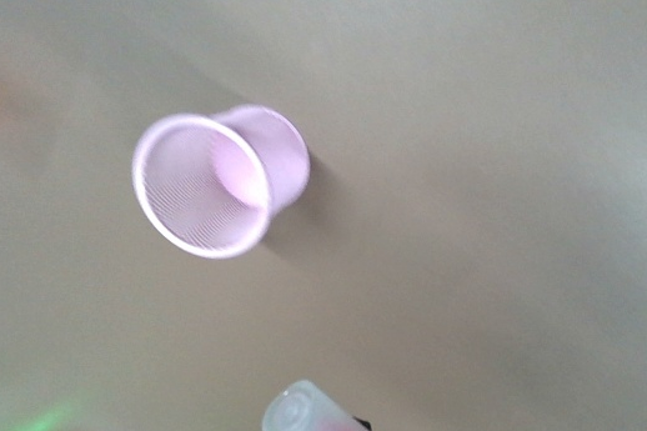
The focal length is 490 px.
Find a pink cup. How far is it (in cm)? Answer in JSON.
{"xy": [216, 175], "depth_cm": 39.0}
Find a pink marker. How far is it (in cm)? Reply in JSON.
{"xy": [302, 419], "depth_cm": 11.2}
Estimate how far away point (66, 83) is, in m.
0.383
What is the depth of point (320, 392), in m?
0.119
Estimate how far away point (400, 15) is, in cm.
33.3
